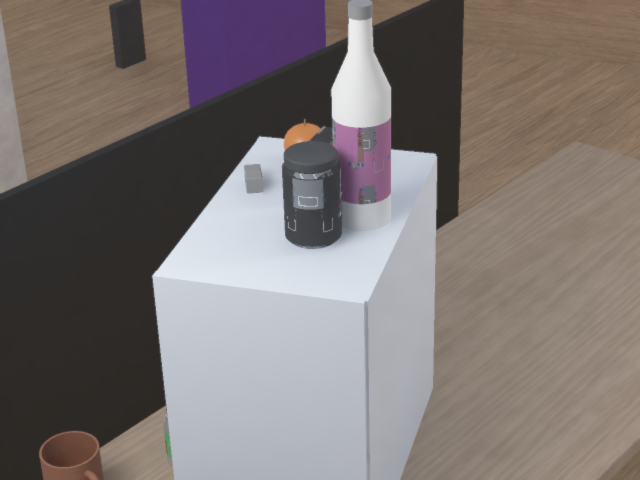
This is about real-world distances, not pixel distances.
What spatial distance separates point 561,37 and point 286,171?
359.1cm

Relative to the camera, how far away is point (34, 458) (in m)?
2.354

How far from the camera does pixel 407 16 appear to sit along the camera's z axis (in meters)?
2.821

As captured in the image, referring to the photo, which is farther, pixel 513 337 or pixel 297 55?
pixel 297 55

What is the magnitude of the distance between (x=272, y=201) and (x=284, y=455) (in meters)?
0.349

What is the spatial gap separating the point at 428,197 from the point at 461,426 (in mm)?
388

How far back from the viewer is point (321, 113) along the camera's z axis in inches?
106.02

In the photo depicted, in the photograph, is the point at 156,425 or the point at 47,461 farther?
the point at 156,425

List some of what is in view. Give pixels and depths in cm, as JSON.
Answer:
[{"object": "jar", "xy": [312, 194], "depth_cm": 162.9}, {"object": "block", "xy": [253, 178], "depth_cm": 180.4}]

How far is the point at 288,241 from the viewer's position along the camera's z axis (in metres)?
1.693

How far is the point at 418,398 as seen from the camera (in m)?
1.985

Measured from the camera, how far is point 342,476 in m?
1.699

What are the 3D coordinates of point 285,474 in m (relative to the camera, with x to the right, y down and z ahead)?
(-0.046, 0.313, 1.725)

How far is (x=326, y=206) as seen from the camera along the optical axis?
164.2 cm

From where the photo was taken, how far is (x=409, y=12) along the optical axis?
2.836m

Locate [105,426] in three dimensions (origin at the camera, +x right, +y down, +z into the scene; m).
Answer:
(-0.410, 0.357, 2.476)

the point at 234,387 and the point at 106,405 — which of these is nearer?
the point at 234,387

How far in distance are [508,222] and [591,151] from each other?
15.19 inches
